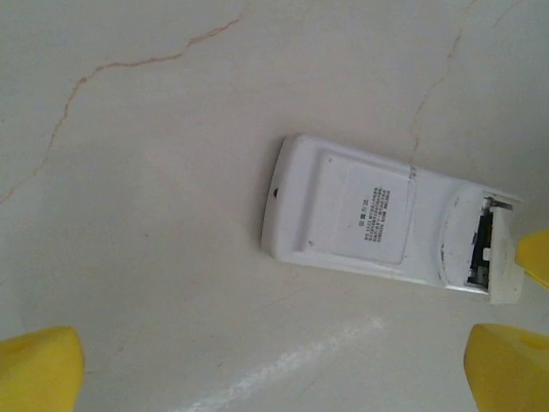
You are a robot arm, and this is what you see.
1. In image coordinates where y increases downward, which object has the smaller y value: the thin brown crack at (217, 31) or the white scuff at (262, 376)? Answer in JSON.
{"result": "the thin brown crack"}
2. Suppose the image is rotated 180 degrees. Which of the thin brown crack at (217, 31) or the white scuff at (262, 376) would end up nearer the top edge? Answer in JSON.
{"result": "the white scuff"}
